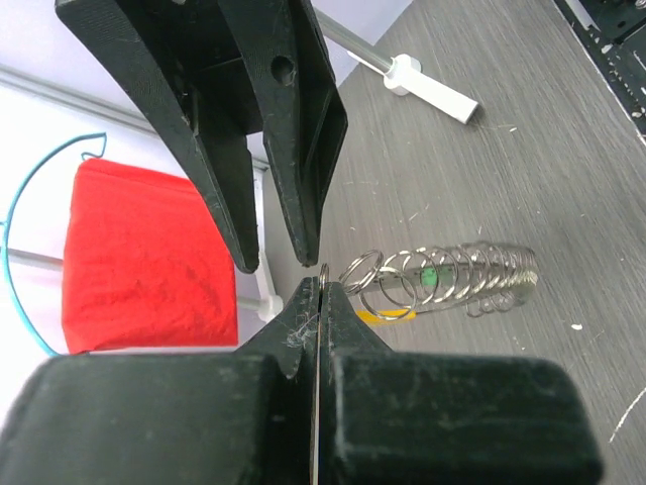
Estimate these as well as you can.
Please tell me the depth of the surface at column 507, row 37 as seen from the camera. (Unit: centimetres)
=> Approximately 49.4 centimetres
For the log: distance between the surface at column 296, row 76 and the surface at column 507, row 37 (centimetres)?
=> Approximately 47.3 centimetres
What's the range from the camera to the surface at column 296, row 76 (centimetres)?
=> Approximately 14.0 centimetres
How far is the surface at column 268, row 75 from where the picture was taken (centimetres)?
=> Approximately 13.7 centimetres
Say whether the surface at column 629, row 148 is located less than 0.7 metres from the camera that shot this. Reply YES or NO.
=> YES
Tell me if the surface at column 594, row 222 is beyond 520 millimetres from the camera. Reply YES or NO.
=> NO
